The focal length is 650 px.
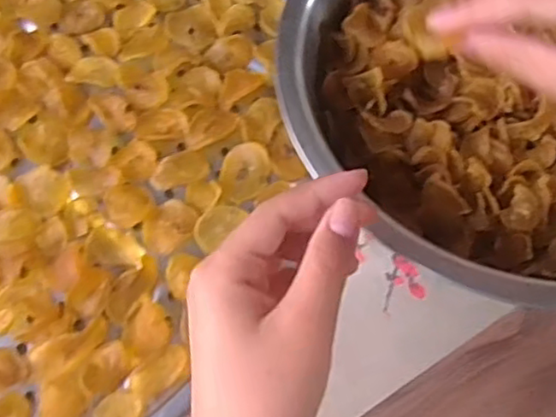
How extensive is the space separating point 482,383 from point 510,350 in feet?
0.09

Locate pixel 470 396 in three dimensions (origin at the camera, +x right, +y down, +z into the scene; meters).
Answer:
(0.113, 0.109, 0.388)

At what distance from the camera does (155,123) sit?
0.47 metres

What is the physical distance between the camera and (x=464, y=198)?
38.5cm

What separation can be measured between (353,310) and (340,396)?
0.05 m

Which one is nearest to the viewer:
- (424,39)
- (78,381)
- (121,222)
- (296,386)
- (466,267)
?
(296,386)

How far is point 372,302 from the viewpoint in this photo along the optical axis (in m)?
0.41

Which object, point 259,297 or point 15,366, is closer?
point 259,297

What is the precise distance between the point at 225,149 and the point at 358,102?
0.340 ft

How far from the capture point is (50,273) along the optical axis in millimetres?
427

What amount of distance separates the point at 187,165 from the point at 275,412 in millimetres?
241

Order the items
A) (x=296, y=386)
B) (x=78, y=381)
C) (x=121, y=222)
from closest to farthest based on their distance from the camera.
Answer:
1. (x=296, y=386)
2. (x=78, y=381)
3. (x=121, y=222)

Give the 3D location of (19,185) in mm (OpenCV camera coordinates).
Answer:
(-177, -17, 452)

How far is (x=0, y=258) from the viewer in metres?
0.43

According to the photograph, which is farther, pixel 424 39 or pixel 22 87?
pixel 22 87

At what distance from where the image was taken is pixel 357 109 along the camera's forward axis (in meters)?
0.41

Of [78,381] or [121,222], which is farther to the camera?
[121,222]

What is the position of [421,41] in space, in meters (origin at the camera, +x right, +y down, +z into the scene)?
(0.063, -0.074, 0.279)

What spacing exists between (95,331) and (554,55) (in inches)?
11.98

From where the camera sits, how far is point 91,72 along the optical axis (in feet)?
1.60

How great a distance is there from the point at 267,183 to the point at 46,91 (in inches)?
7.19

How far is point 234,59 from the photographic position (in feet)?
1.59

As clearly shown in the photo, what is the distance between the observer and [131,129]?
467 mm
